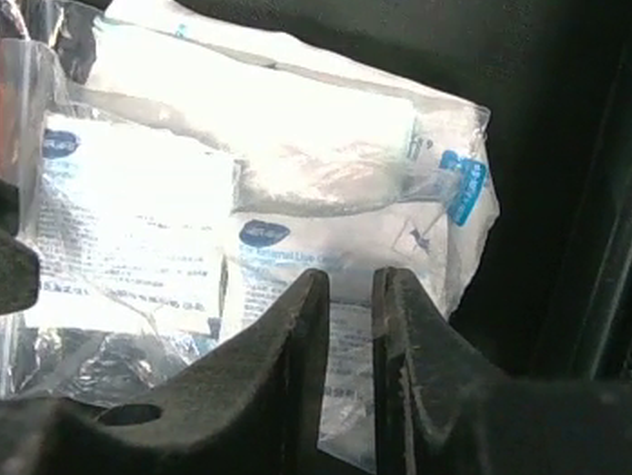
Tell me the distance from the viewpoint to the bag at pixel (171, 213). Give it in centimeters. Reply in plain English.
Roughly 16.5 centimeters.
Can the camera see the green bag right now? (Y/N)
N
